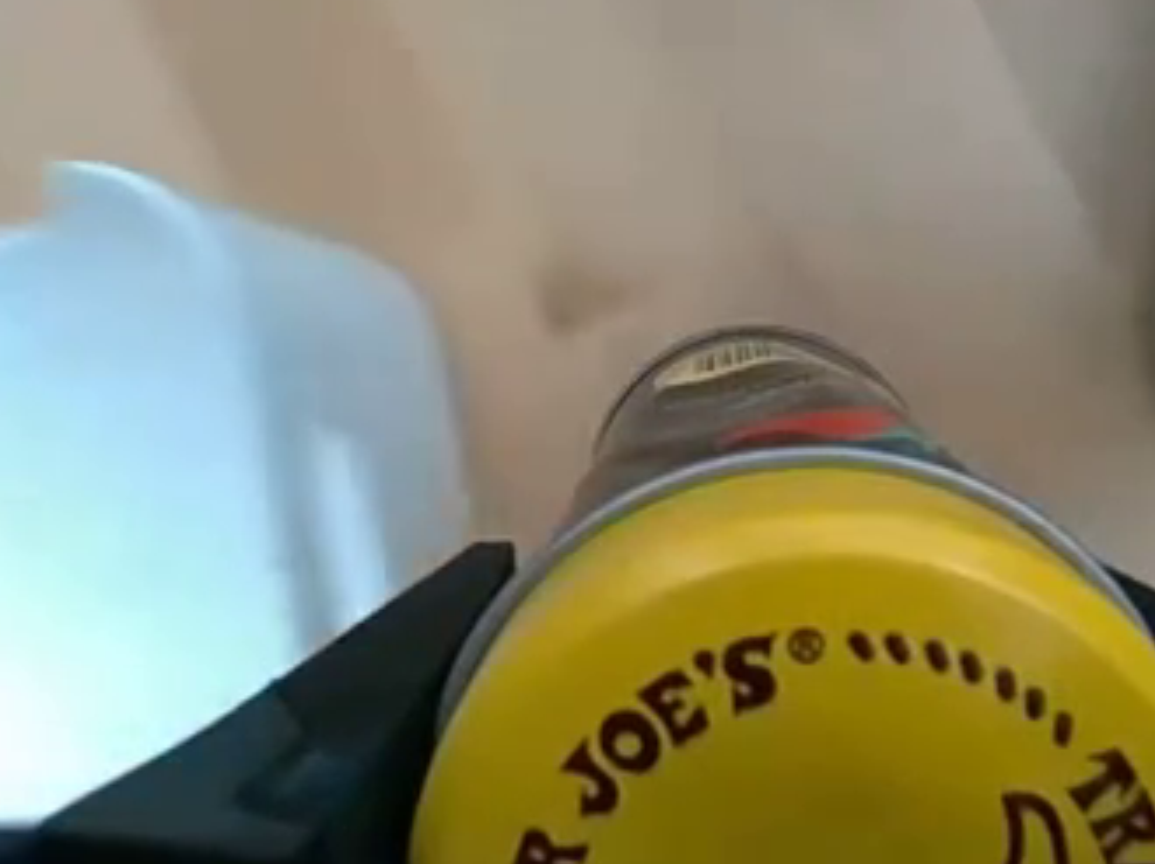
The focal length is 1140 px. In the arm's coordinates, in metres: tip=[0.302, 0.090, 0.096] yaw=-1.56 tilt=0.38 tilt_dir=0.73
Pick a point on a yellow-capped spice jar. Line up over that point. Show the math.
Yellow-capped spice jar: at (824, 767)
Going straight down, the gripper lands at: (765, 593)
Error right in the image ≈ 0.010 m
Error up in the image ≈ -0.001 m
Image right, in the arm's axes = (cos(yaw), sin(yaw)) = (cos(-1.56), sin(-1.56)) = (0.011, -1.000)
Image up, in the arm's axes = (-sin(yaw), cos(yaw)) = (1.000, 0.011)
Move = error right · image right + error up · image up = 0.010 · (0.011, -1.000) + (-0.001) · (1.000, 0.011) = (-0.001, -0.010) m
Target = tip + move = (0.302, 0.090) + (-0.001, -0.010) = (0.301, 0.080) m
Distance to move = √((-0.001)² + (-0.010)²) = 0.010 m
Lined up before the move (within 0.02 m)? 0.010 < 0.02, so yes
